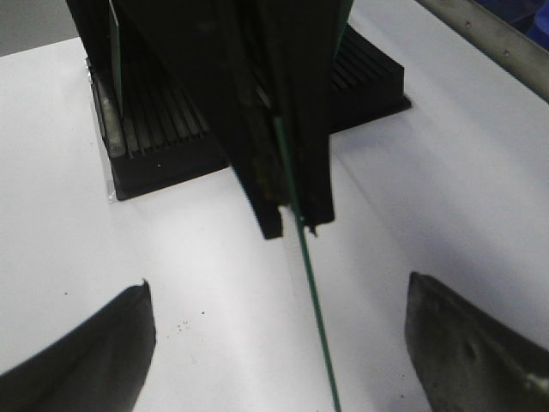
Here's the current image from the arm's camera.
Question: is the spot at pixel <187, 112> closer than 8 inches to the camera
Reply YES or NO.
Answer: NO

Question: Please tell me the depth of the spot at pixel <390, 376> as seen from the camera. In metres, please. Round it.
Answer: 0.25 metres

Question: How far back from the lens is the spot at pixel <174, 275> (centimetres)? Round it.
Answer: 29 centimetres

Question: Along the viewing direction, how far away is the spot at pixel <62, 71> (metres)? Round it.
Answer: 0.45 metres

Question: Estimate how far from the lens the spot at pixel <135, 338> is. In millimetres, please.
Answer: 101 millimetres

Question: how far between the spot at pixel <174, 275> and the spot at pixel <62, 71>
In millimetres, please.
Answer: 283 millimetres

